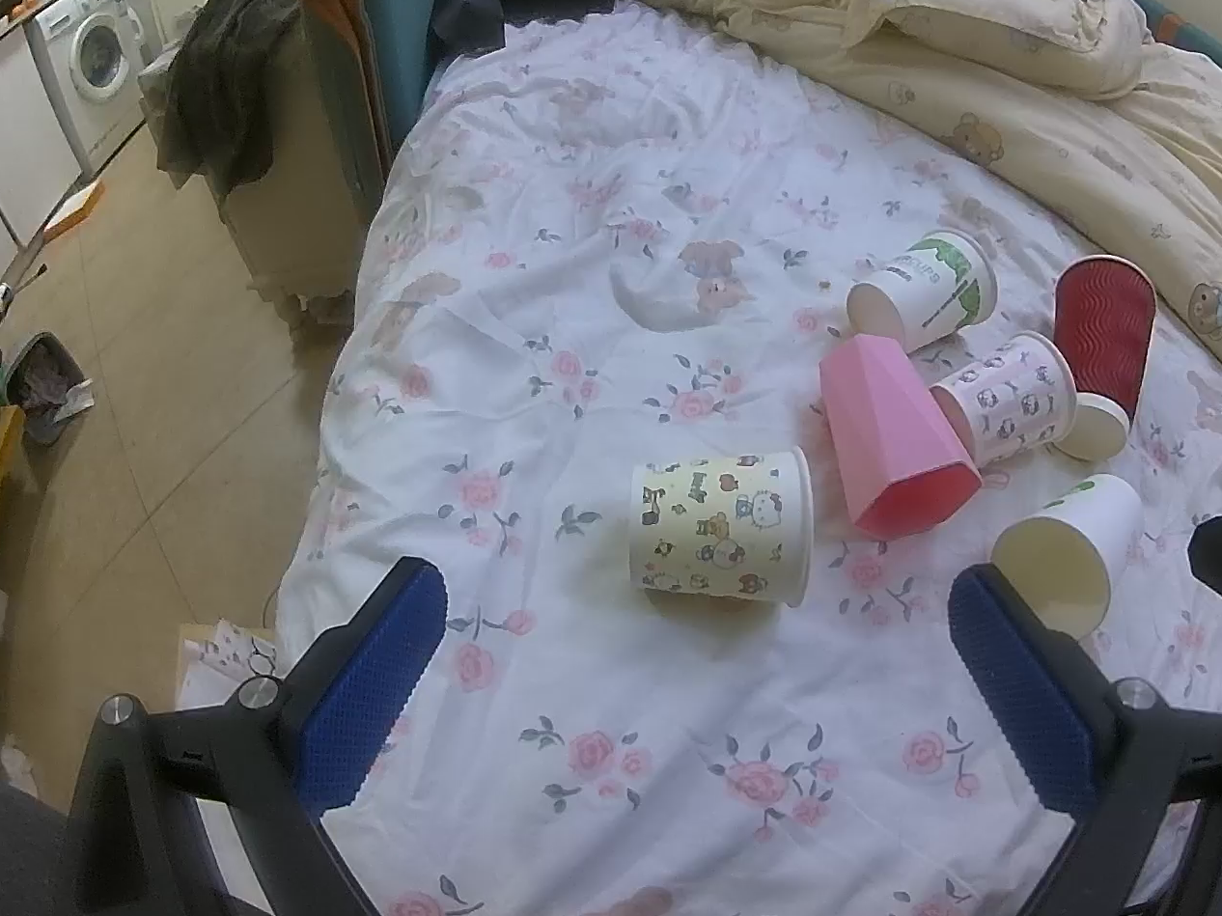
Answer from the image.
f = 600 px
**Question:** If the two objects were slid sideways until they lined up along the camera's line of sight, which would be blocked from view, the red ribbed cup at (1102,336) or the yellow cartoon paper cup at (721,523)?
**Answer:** The red ribbed cup

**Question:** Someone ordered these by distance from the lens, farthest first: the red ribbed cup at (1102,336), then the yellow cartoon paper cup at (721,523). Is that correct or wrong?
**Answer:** Correct

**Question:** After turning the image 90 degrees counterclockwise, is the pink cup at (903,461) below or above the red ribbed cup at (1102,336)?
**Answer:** Below

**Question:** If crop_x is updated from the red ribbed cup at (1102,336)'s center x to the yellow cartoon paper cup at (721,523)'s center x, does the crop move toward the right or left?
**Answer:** Left

